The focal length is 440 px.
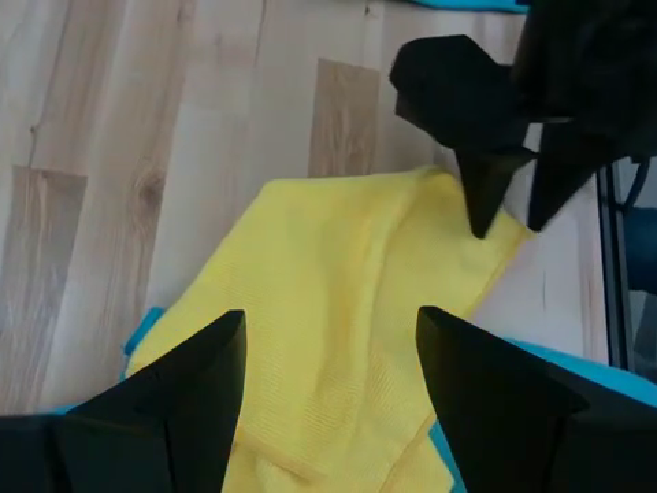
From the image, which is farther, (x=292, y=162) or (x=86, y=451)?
(x=292, y=162)

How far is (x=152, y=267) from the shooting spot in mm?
246

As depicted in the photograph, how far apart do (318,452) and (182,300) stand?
10.2cm

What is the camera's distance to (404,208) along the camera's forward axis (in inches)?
10.84

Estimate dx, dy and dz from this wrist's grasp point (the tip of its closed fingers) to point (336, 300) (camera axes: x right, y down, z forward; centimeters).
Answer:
(0.3, 1.0, 13.5)

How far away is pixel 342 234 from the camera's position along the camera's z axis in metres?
0.26

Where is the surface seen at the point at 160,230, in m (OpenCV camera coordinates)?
(-0.098, -0.009, 0.252)

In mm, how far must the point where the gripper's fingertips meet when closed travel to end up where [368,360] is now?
135

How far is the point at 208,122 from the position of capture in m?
0.28

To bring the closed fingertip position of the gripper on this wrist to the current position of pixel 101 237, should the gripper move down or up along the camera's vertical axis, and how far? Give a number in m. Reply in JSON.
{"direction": "up", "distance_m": 0.025}

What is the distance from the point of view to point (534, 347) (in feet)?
1.02

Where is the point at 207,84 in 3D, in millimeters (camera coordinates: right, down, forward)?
(-79, -105, 281)

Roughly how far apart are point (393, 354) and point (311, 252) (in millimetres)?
72

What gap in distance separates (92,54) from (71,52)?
0.46 inches

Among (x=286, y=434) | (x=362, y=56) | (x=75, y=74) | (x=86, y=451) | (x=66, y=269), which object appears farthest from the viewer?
(x=362, y=56)

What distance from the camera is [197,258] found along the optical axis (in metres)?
0.26

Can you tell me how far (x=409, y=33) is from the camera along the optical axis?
1.119 feet

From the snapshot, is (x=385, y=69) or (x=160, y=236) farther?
(x=385, y=69)

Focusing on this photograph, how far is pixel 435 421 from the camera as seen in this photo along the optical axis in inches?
9.88

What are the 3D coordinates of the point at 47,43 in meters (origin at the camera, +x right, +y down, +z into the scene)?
(-0.171, -0.124, 0.254)

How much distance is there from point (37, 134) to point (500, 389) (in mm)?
272

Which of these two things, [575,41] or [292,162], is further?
[292,162]

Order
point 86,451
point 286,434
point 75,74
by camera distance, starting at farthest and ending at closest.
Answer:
1. point 75,74
2. point 286,434
3. point 86,451

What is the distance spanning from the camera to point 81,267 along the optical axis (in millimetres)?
234

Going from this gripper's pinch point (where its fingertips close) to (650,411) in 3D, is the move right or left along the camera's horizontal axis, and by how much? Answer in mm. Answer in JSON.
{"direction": "right", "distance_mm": 43}

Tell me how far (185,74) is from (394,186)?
5.97 inches

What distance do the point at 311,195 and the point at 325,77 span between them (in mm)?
95
